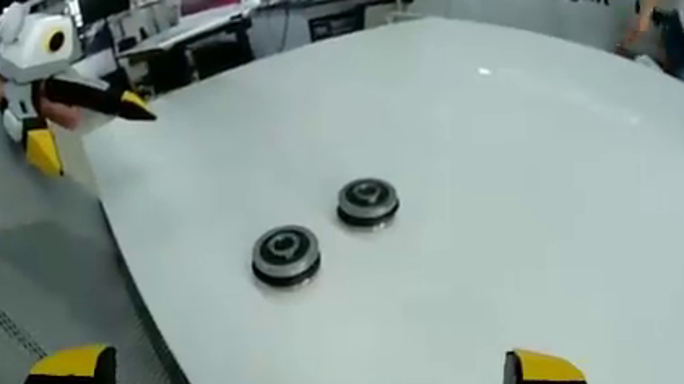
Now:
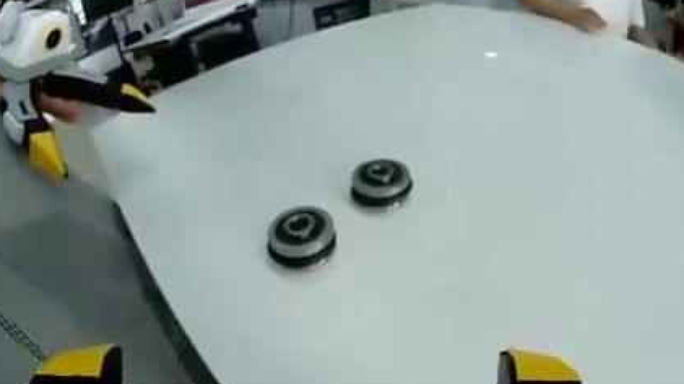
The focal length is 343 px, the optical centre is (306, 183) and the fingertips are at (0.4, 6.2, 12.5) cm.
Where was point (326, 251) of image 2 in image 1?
[310, 272]
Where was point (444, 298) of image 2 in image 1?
[429, 318]
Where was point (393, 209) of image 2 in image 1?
[380, 229]
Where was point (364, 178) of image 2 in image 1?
[351, 197]
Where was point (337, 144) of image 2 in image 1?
[325, 160]
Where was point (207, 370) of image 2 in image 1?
out of view
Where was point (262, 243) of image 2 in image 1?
[247, 261]
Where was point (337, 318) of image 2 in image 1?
[320, 338]
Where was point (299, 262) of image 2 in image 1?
[283, 282]
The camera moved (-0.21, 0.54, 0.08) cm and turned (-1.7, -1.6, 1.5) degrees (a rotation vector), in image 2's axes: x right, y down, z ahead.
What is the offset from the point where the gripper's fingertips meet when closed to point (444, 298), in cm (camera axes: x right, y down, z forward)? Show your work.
Match in image 1: (429, 318)
Lens distortion: too large to triangulate
Depth ≈ 16.9 cm
Right of the camera ≈ 7.5 cm
Down from the camera ≈ 6.2 cm
Offset = (right, down, depth) - fingertips = (7.5, 6.2, 16.9) - (0.4, 6.2, 12.5) = (7.1, 0.0, 4.4) cm
Would the fingertips close on that exact spot? no
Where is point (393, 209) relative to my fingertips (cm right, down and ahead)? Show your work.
Match in image 1: (380, 229)
Lens distortion: small
Without the rotation = (380, 229) rotated by (1.7, 1.6, -1.5) degrees = (391, 217)
Disparity in y = 217 - 209 = 8 px, too small to triangulate
Depth ≈ 23.5 cm
Right of the camera = (x - centre x) × depth / focal length = (393 - 306) × 23.5 / 343 = 6.0 cm
Down from the camera = (y - centre y) × depth / focal length = (209 - 183) × 23.5 / 343 = 1.8 cm
Offset = (right, down, depth) - fingertips = (6.0, 1.8, 23.5) - (0.4, 6.2, 12.5) = (5.6, -4.4, 11.0) cm
Would the fingertips close on that exact spot? no
